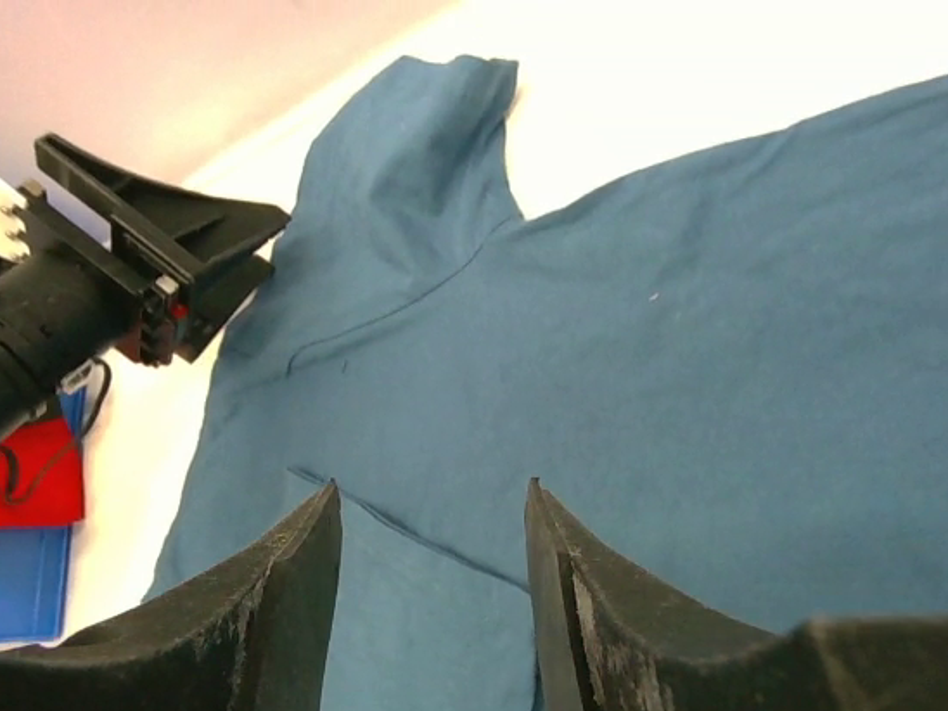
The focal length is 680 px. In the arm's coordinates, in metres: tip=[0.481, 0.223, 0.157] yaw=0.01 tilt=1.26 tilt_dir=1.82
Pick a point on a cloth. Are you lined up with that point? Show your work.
Cloth: at (741, 353)
Where the gripper would land if lowered straight down: (659, 558)
Gap right in the image ≈ 0.039 m
Gap up in the image ≈ 0.072 m
Image right, in the arm's axes = (cos(yaw), sin(yaw)) = (cos(0.01), sin(0.01)) = (1.000, 0.010)
Image up, in the arm's axes = (-sin(yaw), cos(yaw)) = (-0.010, 1.000)
Move = gap right * image right + gap up * image up = 0.039 * (1.000, 0.010) + 0.072 * (-0.010, 1.000) = (0.038, 0.072) m
New position = tip + move = (0.481, 0.223) + (0.038, 0.072) = (0.519, 0.295) m
Length of the move = sqrt(0.038^2 + 0.072^2) = 0.081 m
Lined up (within 0.02 m)? 0.081 >= 0.02, so no
